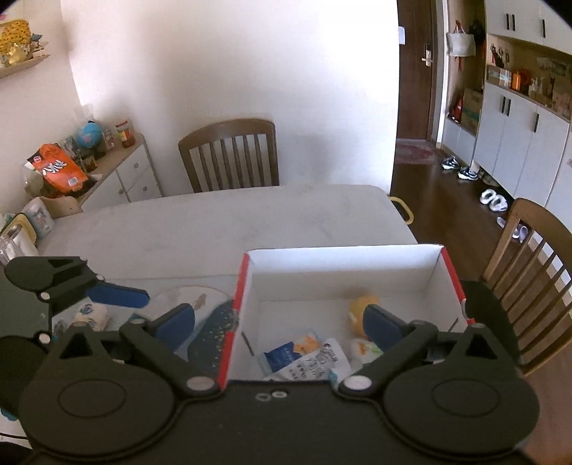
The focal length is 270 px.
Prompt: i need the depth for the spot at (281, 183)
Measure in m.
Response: 1.409 m

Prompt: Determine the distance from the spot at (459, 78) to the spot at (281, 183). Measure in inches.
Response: 94.4 in

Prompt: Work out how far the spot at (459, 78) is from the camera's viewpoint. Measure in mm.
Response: 1905 mm

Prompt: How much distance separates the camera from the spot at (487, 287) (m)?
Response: 0.729 m

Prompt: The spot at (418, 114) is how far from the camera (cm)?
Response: 252.7 cm

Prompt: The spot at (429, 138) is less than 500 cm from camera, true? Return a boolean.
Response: true

